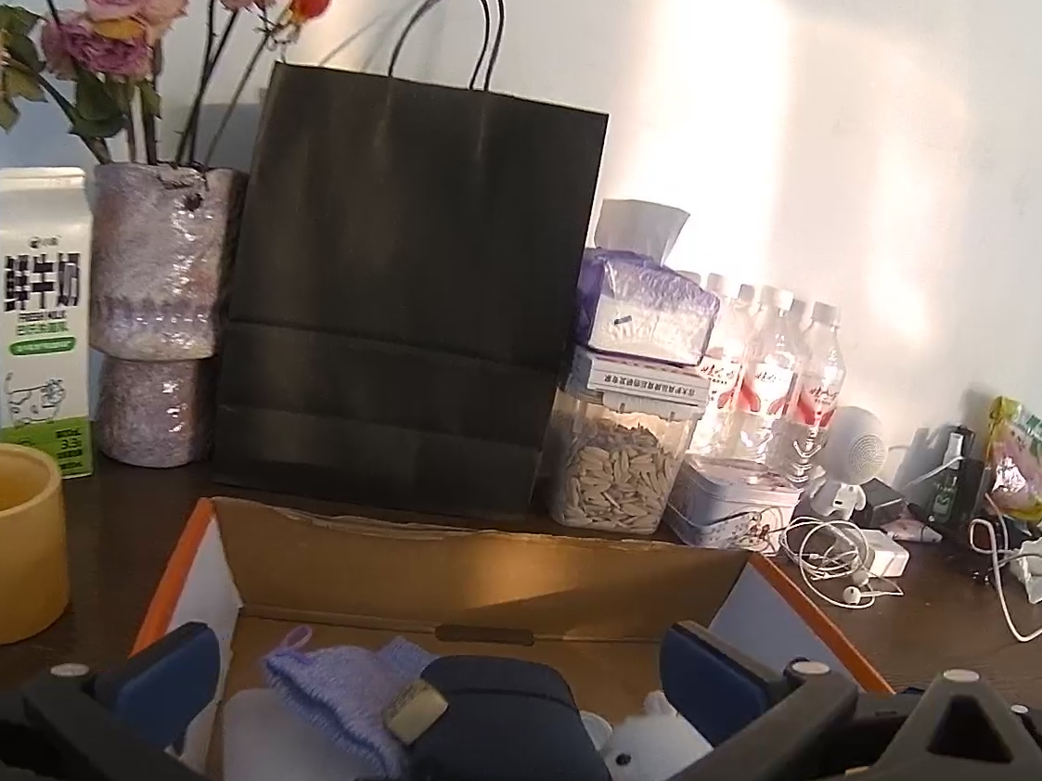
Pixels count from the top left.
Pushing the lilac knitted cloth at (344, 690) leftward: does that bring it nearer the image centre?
No
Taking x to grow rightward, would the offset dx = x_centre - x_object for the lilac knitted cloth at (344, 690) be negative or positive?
Positive
